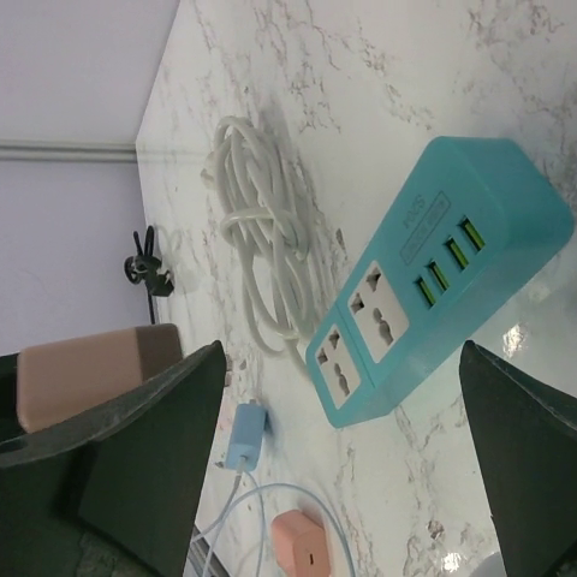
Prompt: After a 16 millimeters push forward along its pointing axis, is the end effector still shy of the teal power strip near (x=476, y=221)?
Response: Yes

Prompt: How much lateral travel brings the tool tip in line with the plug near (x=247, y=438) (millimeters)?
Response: Left 82 millimeters

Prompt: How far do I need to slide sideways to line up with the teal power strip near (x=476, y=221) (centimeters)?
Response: Right 4.2 centimeters

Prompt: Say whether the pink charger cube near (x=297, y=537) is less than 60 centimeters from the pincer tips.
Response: Yes

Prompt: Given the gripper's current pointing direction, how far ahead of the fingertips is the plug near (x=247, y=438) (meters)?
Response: Approx. 0.080 meters

